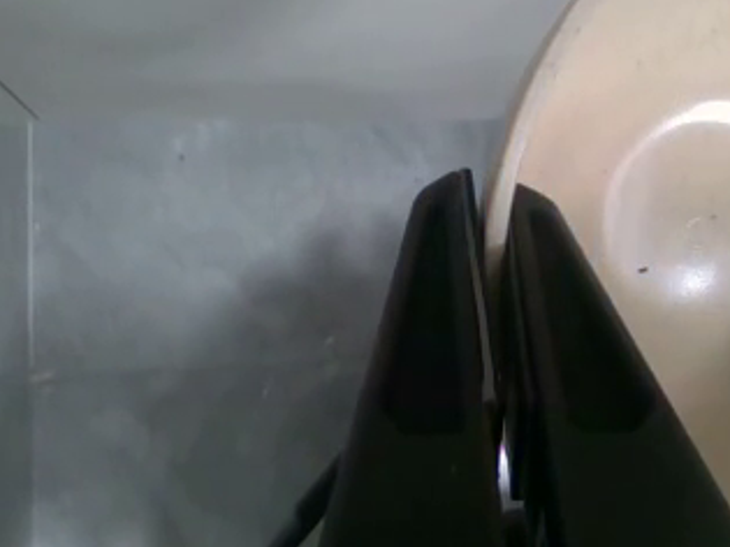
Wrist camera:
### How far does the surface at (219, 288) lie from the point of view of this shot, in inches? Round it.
30 inches.

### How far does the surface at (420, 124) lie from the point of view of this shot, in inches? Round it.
30 inches.

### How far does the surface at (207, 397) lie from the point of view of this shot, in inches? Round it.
30 inches.

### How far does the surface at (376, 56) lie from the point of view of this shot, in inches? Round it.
20 inches.

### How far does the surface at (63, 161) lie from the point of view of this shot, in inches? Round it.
28 inches.

